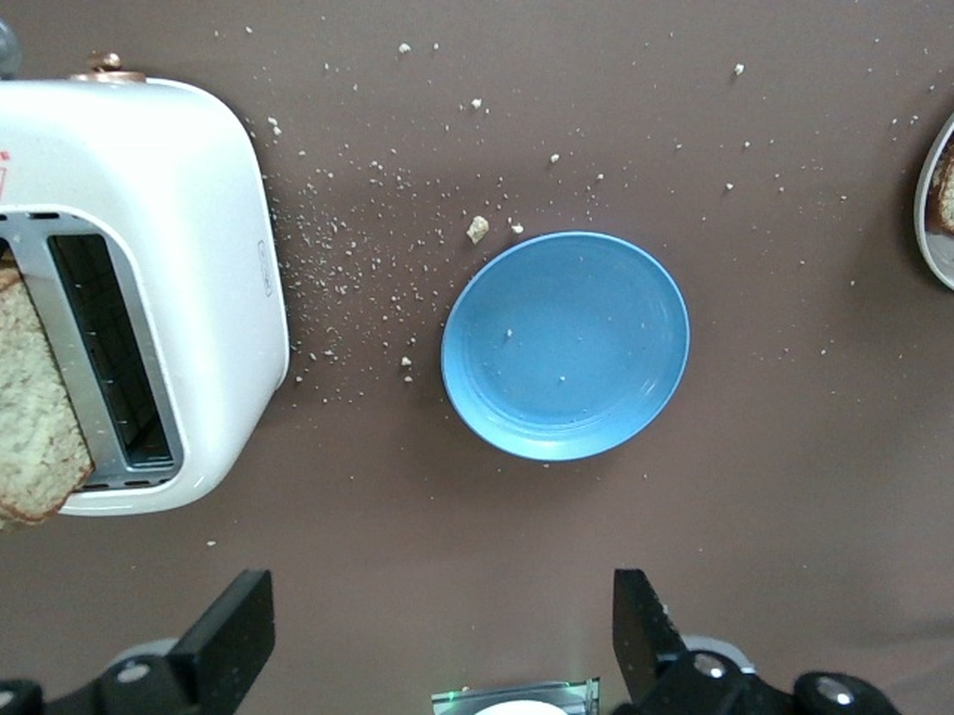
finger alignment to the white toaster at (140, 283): 14.7 centimetres left and 9.0 centimetres up
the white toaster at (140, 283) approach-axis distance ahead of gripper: 10.8 centimetres
